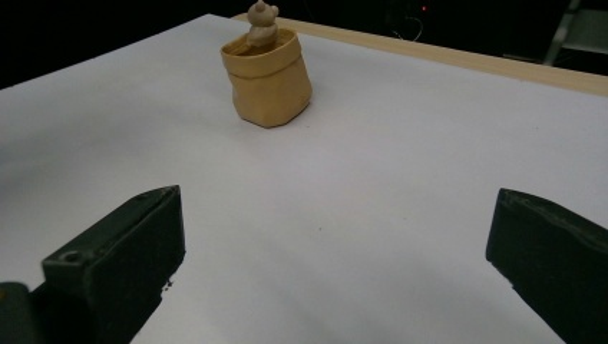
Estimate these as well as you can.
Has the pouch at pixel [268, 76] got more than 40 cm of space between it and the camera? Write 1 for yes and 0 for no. 0
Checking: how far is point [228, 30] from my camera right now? 56.1 cm
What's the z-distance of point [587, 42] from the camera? 123.2 cm
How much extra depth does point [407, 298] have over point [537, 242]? 10.9 cm
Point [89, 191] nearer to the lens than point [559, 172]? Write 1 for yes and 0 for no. 0
